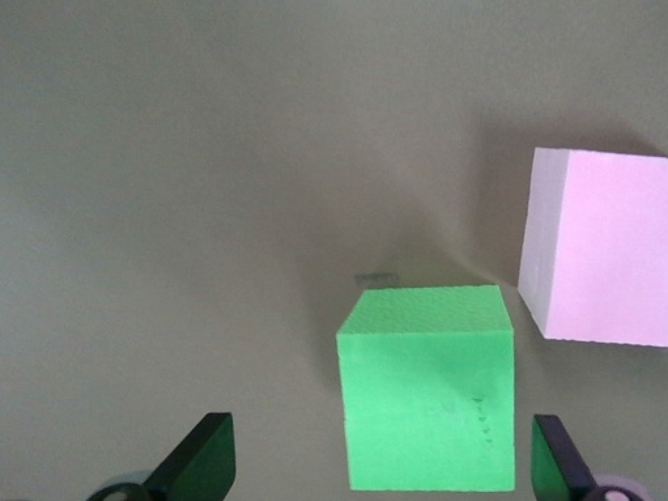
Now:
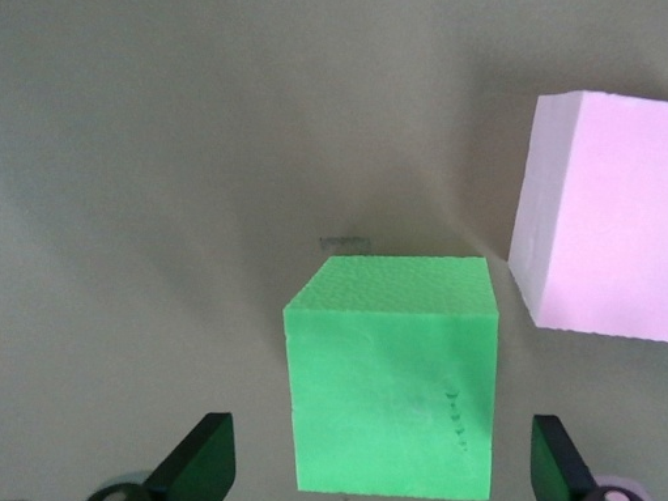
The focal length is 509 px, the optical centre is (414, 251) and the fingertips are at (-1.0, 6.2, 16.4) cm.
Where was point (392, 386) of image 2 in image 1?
[428, 394]
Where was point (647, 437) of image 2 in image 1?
[648, 434]
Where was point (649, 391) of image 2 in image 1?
[646, 393]
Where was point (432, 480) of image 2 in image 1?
[464, 475]
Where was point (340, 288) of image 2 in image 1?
[379, 315]
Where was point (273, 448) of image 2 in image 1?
[321, 455]
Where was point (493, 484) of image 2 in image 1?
[517, 476]
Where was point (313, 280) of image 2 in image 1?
[355, 310]
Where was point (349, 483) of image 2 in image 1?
[395, 481]
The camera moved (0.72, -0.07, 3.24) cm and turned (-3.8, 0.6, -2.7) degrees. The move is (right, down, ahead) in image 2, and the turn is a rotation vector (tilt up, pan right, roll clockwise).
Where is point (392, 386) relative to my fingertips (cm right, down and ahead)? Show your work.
Match in image 1: (428, 394)
Lens distortion: small
With the camera's turn undone = (428, 394) rotated by (3.8, -0.6, 2.7) degrees = (417, 359)
Parallax in y = 359 - 386 = -27 px
Pixels from centre = 359 - 251 = 108 px
Depth = (focal length · move down - pixels from centre · move ahead) / parallax = (509 · (-0.07) - 108 · 3.24) / (-27) = (-35.63 - 349.92) / (-27) = -385.55 / (-27) = 14.3 cm
Right of the camera = (x - centre x) · depth / focal length = (392 - 414) · 14.3 / 509 = -0.6 cm
Down from the camera = (y - centre y) · depth / focal length = (386 - 251) · 14.3 / 509 = 3.8 cm
Offset = (right, down, depth) - fingertips = (-0.6, 3.8, 14.3) - (-1.0, 6.2, 16.4) = (0.4, -2.4, -2.1) cm
Between the fingers? no
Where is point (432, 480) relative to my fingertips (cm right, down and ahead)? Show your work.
Match in image 1: (464, 475)
Lens distortion: small
With the camera's turn undone = (464, 475) rotated by (3.8, -0.6, 2.7) degrees = (448, 438)
Parallax in y = 438 - 480 = -42 px
Pixels from centre = 438 - 251 = 187 px
Depth = (focal length · move down - pixels from centre · move ahead) / parallax = (509 · (-0.07) - 187 · 3.24) / (-42) = (-35.63 - 605.88) / (-42) = -641.51 / (-42) = 15.3 cm
Right of the camera = (x - centre x) · depth / focal length = (432 - 414) · 15.3 / 509 = 0.5 cm
Down from the camera = (y - centre y) · depth / focal length = (480 - 251) · 15.3 / 509 = 6.9 cm
Offset = (right, down, depth) - fingertips = (0.5, 6.9, 15.3) - (-1.0, 6.2, 16.4) = (1.5, 0.7, -1.1) cm
Between the fingers? yes
